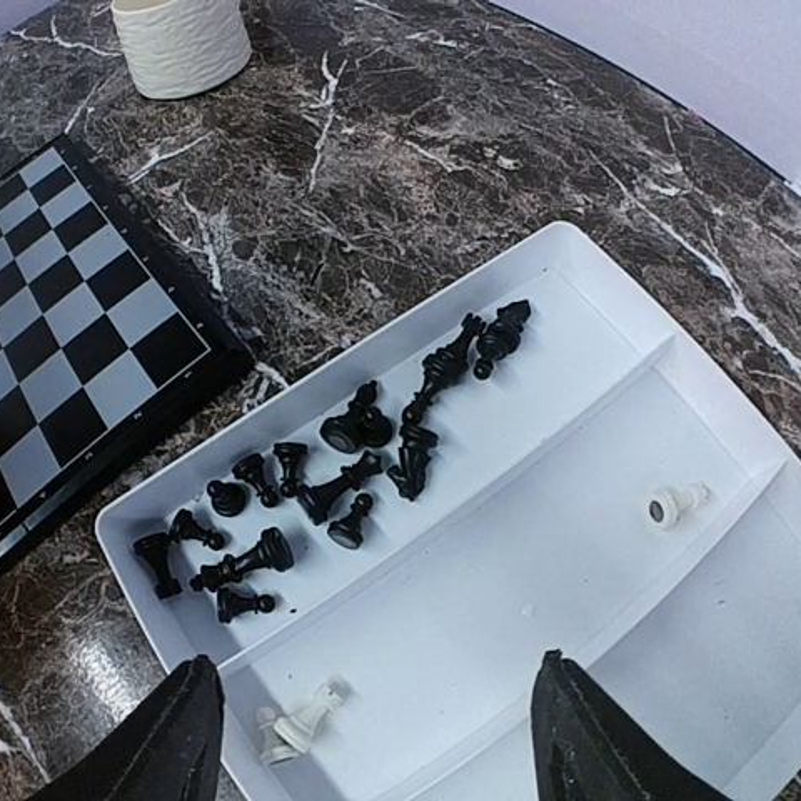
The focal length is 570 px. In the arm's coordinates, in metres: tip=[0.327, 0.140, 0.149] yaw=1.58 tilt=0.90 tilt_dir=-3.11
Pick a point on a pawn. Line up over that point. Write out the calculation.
Pawn: pixel (344, 529)
Where the gripper would land: (389, 674)
Offset right in the image ≈ -0.017 m
Offset up in the image ≈ 0.059 m
Image right, in the arm's axes = (cos(yaw), sin(yaw)) = (cos(1.58), sin(1.58)) = (-0.009, 1.000)
Image up, in the arm's axes = (-sin(yaw), cos(yaw)) = (-1.000, -0.009)
Move = offset right × image right + offset up × image up = -0.017 × (-0.009, 1.000) + 0.059 × (-1.000, -0.009) = (-0.059, -0.018) m
Goal = tip + move = (0.327, 0.140) + (-0.059, -0.018) = (0.268, 0.122) m
Distance to move = √((-0.059)² + (-0.018)²) = 0.062 m
Lined up already (within 0.02 m)? 0.062 ≥ 0.02, so no
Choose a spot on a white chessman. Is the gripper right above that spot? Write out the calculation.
White chessman: pixel (296, 730)
Where the gripper would land: (389, 674)
Offset right in the image ≈ -0.037 m
Offset up in the image ≈ -0.024 m
Image right, in the arm's axes = (cos(yaw), sin(yaw)) = (cos(1.58), sin(1.58)) = (-0.009, 1.000)
Image up, in the arm's axes = (-sin(yaw), cos(yaw)) = (-1.000, -0.009)
Move = offset right × image right + offset up × image up = -0.037 × (-0.009, 1.000) + (-0.024) × (-1.000, -0.009) = (0.024, -0.037) m
Goal = tip + move = (0.327, 0.140) + (0.024, -0.037) = (0.351, 0.103) m
Distance to move = √(0.024² + (-0.037)²) = 0.044 m
Lined up (within 0.02 m)? 0.044 ≥ 0.02, so no
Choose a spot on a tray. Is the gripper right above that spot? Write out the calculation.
Tray: pixel (733, 626)
Where the gripper would land: (389, 674)
Offset right in the image ≈ 0.157 m
Offset up in the image ≈ 0.006 m
Image right, in the arm's axes = (cos(yaw), sin(yaw)) = (cos(1.58), sin(1.58)) = (-0.009, 1.000)
Image up, in the arm's axes = (-sin(yaw), cos(yaw)) = (-1.000, -0.009)
Move = offset right × image right + offset up × image up = 0.157 × (-0.009, 1.000) + 0.006 × (-1.000, -0.009) = (-0.007, 0.157) m
Goal = tip + move = (0.327, 0.140) + (-0.007, 0.157) = (0.320, 0.297) m
Distance to move = √((-0.007)² + 0.157²) = 0.157 m
Lined up (within 0.02 m)? 0.157 ≥ 0.02, so no
